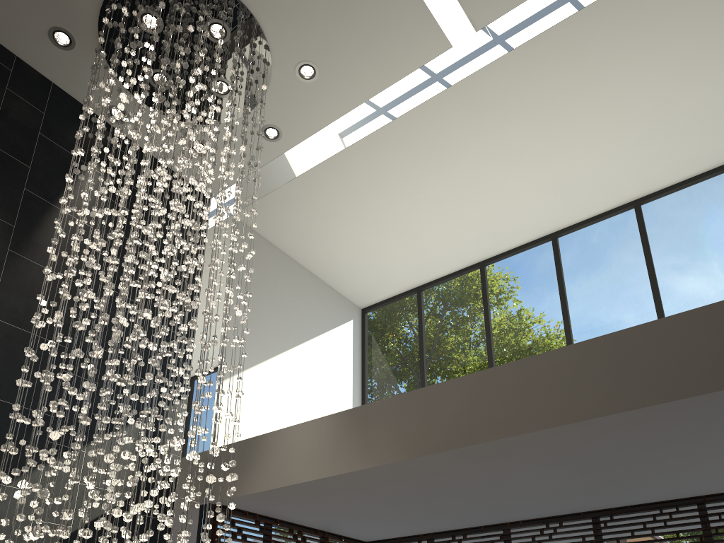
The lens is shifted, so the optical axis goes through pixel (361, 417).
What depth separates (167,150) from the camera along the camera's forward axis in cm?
405

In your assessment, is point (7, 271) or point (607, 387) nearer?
point (607, 387)

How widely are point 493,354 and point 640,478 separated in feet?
8.37

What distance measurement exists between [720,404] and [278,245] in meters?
5.04

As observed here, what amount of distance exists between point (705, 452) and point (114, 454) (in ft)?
12.4

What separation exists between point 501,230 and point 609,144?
1.41 meters

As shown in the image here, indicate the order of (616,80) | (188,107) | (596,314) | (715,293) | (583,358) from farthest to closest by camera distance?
(596,314) > (715,293) > (616,80) > (188,107) > (583,358)

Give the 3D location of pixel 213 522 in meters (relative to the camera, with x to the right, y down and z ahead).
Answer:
(-1.28, 0.90, 5.24)

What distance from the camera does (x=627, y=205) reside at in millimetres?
6304

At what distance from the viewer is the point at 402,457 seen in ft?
13.7

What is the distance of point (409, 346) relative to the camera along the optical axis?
752 centimetres

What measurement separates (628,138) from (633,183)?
62cm

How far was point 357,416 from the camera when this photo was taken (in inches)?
179

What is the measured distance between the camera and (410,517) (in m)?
5.79

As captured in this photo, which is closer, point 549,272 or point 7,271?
point 7,271

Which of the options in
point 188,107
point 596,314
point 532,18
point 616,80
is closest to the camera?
point 188,107

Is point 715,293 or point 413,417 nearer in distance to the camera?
point 413,417

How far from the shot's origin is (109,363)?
371 cm

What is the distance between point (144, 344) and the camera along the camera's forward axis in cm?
327

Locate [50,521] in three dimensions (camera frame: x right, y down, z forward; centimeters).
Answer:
(-214, 71, 418)

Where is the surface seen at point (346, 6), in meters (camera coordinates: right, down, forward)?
(-0.12, -2.99, 4.43)

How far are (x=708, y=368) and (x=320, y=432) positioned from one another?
8.70ft

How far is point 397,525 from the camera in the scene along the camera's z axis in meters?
6.11
